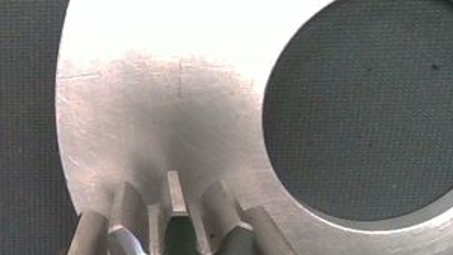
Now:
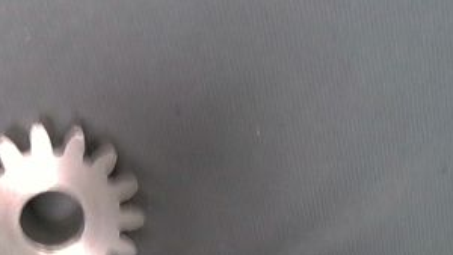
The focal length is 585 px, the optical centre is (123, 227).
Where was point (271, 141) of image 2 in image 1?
out of view
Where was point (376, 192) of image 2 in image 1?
out of view
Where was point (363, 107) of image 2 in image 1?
out of view
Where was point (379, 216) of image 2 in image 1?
out of view
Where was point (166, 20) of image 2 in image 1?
out of view
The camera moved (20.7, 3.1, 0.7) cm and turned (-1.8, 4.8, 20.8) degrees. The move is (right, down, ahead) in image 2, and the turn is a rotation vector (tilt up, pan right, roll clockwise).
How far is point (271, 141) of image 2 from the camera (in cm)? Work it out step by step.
Match in image 1: out of view, so can't triangulate
Depth ~ 15.6 cm
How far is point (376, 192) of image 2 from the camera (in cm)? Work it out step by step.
Match in image 1: out of view, so can't triangulate
Depth ~ 16.4 cm
